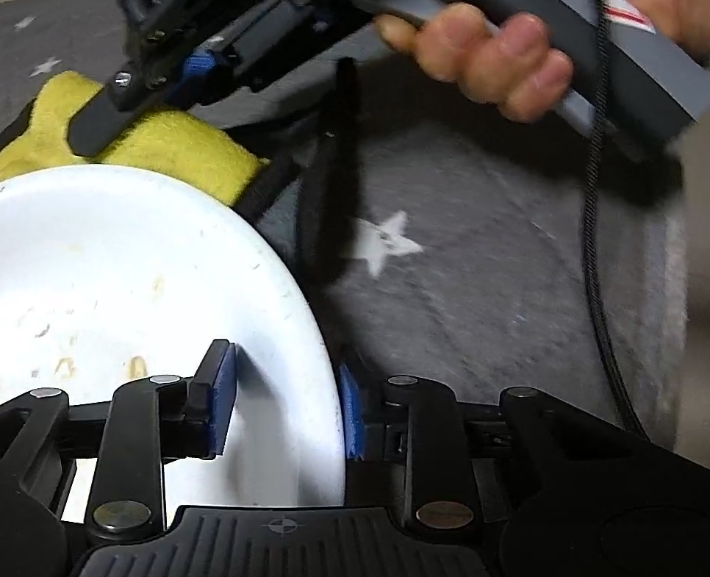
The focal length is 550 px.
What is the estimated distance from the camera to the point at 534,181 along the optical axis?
0.673 feet

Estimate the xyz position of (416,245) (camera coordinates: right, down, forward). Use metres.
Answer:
(0.022, -0.015, 0.196)

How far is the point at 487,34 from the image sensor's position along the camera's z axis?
163mm

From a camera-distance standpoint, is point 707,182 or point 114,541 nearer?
point 114,541

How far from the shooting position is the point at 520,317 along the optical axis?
17.5 centimetres

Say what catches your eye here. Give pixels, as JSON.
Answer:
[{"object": "white bowl", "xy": [66, 286]}]

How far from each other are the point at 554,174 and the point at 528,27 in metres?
0.066

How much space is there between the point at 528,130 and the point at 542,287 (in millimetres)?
78

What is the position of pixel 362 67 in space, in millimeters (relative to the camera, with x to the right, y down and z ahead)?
(6, -108, 255)

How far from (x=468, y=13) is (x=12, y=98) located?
28.3 cm

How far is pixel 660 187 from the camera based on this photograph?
19.7 cm

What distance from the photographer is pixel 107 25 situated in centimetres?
31.3

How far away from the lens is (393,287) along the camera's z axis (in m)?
0.188

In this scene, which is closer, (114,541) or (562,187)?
(114,541)

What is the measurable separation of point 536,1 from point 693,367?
100.2 centimetres

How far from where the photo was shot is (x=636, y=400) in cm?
15.4

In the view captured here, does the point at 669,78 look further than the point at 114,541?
Yes

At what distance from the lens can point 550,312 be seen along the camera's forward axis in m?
0.174
